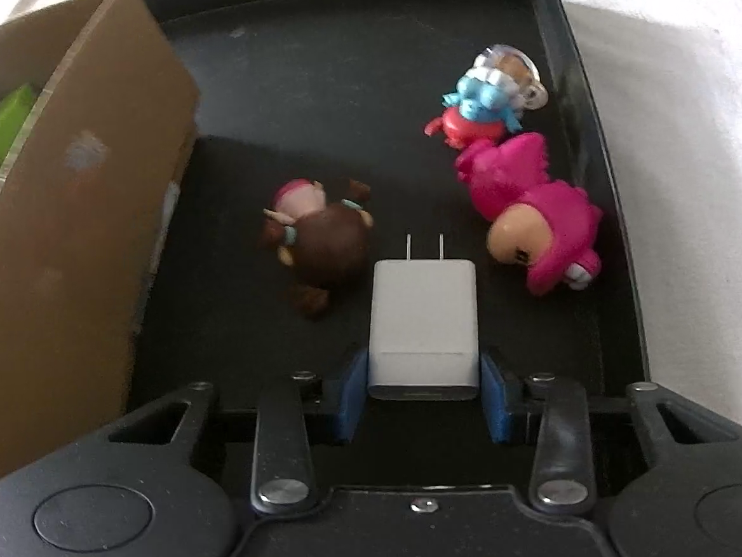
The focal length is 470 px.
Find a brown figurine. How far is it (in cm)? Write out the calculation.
Position in the image: (321, 239)
Endpoints: (315, 315), (318, 182)
Size in pixels = sqrt((318 - 315)^2 + (315 - 182)^2) = 133 px
Physical size: about 5.2 cm
Distance = focal length * physical size / size in pixels = 470 * 5.2 / 133 = 18.4 cm
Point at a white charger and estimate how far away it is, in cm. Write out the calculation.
Position in the image: (423, 331)
Endpoints: (423, 259), (423, 399)
Size in pixels = 399 - 259 = 140 px
Physical size: about 4.2 cm
Distance = focal length * physical size / size in pixels = 470 * 4.2 / 140 = 14.1 cm
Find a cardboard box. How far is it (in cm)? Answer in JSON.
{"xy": [24, 273], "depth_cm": 10.4}
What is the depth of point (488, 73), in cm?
20.4
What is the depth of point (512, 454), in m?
0.15
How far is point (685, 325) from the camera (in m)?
0.16
